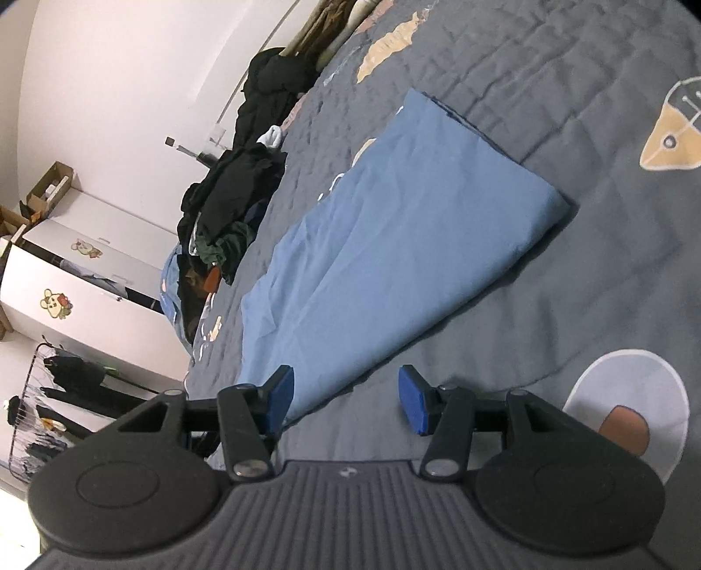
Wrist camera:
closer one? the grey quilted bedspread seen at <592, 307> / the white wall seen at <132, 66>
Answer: The grey quilted bedspread.
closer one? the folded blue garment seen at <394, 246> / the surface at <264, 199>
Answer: The folded blue garment seen at <394, 246>.
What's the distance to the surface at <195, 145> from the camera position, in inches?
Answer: Around 67.4in.
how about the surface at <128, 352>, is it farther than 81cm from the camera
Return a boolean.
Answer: True
